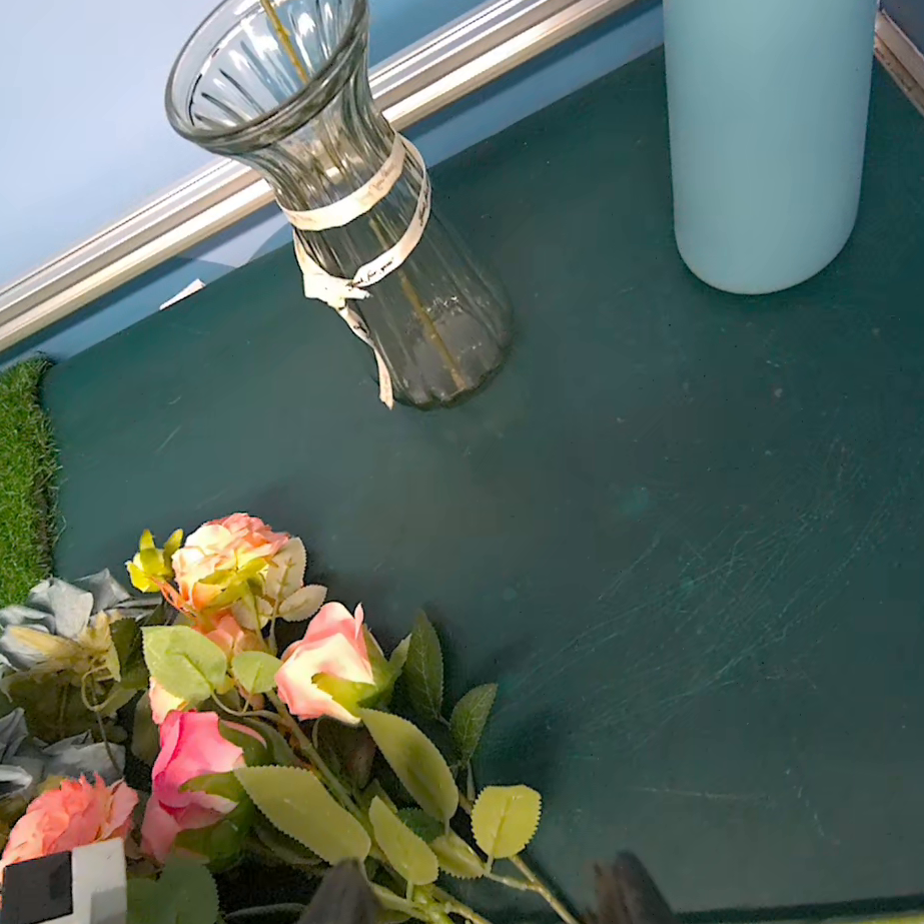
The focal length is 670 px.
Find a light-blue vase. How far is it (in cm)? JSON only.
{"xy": [767, 23], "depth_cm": 26.8}
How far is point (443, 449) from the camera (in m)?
0.446
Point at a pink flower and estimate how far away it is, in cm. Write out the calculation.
Position in the image: (333, 649)
Edges: (282, 656), (373, 666)
Apparent span = sqrt((373 - 282)^2 + (666 - 656)^2) = 92 px
Physical span ≈ 5.0 cm
Depth = focal length * physical span / apparent span = 670 * 5.0 / 92 = 36.4 cm
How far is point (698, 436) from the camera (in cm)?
38.7
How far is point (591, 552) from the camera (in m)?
0.385
